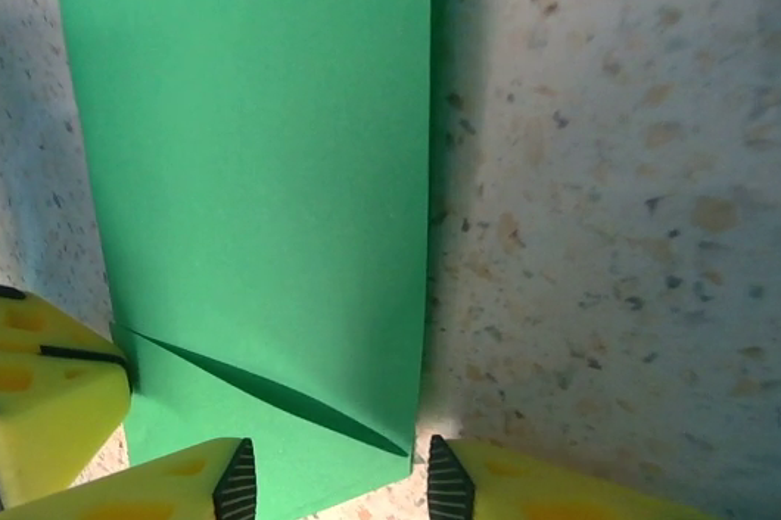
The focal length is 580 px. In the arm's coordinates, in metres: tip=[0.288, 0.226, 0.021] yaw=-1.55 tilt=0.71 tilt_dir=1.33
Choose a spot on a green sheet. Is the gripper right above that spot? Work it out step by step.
Green sheet: at (248, 31)
Where the gripper would land: (390, 428)
Error right in the image ≈ -0.030 m
Error up in the image ≈ 0.069 m
Image right, in the arm's axes = (cos(yaw), sin(yaw)) = (cos(-1.55), sin(-1.55)) = (0.021, -1.000)
Image up, in the arm's axes = (-sin(yaw), cos(yaw)) = (1.000, 0.021)
Move = error right * image right + error up * image up = -0.030 * (0.021, -1.000) + 0.069 * (1.000, 0.021) = (0.068, 0.031) m
Goal = tip + move = (0.288, 0.226) + (0.068, 0.031) = (0.356, 0.257) m
Distance to move = sqrt(0.068^2 + 0.031^2) = 0.075 m
Lined up (within 0.02 m)? 0.075 >= 0.02, so no
